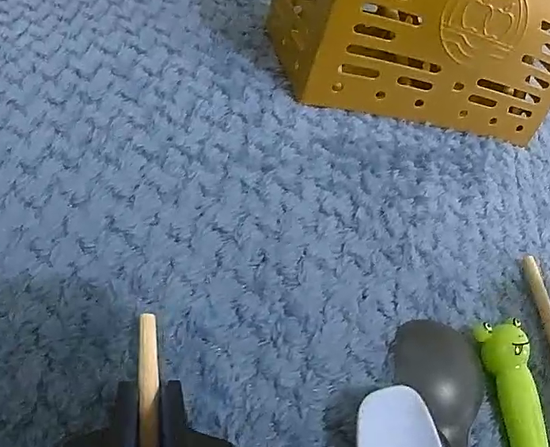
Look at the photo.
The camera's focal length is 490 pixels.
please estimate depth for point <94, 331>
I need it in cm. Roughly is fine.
Point <94, 331> sits 13 centimeters from the camera.
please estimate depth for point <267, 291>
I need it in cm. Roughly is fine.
Point <267, 291> sits 15 centimeters from the camera.
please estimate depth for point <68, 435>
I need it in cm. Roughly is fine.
Point <68, 435> sits 11 centimeters from the camera.
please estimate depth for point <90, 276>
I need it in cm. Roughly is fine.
Point <90, 276> sits 14 centimeters from the camera.
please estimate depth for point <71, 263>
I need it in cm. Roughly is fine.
Point <71, 263> sits 14 centimeters from the camera.
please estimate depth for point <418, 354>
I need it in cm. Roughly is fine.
Point <418, 354> sits 15 centimeters from the camera.
